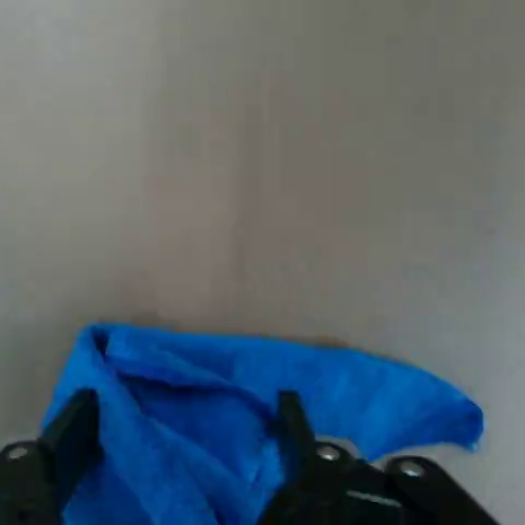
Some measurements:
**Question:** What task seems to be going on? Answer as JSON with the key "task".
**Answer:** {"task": "wiping or handling a cloth on a flat surface"}

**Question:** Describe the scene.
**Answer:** A crumpled blue cloth lies on a plain grayish surface, at the bottom of the view. Two black gripper fingers with visible screws reach in over the cloth from the bottom edge. The rest of the surface looks empty, with faint blurry reflections or shading.

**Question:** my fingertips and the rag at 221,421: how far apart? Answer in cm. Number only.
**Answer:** 1.3

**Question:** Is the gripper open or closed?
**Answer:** Open, fingers apart

